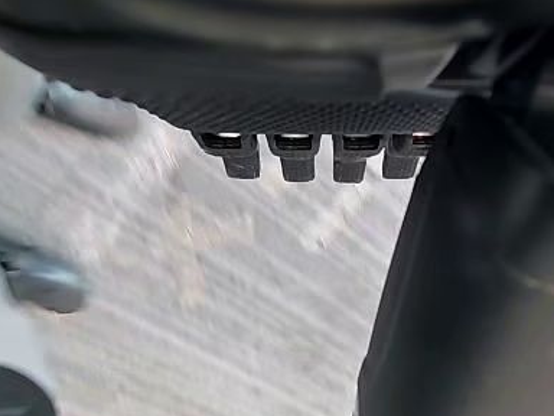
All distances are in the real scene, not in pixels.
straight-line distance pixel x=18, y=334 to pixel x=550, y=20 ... 45.5 cm
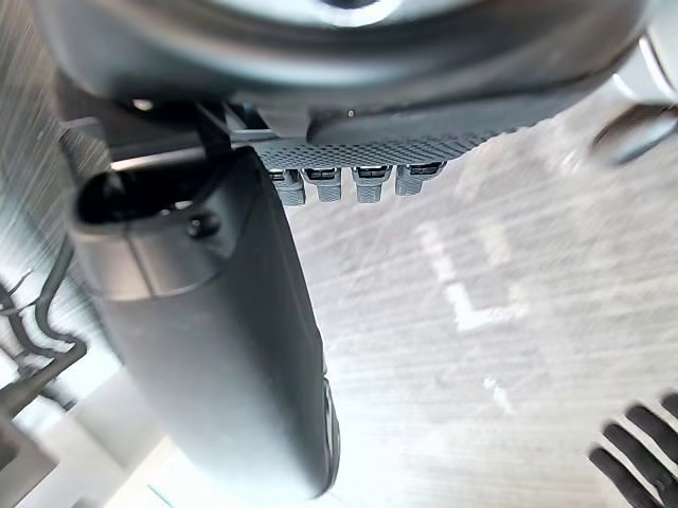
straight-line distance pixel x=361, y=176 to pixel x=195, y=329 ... 9.2 cm
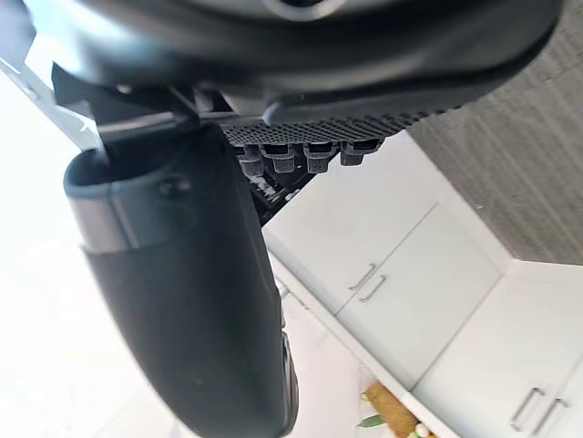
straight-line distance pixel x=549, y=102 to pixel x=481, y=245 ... 61.5 cm
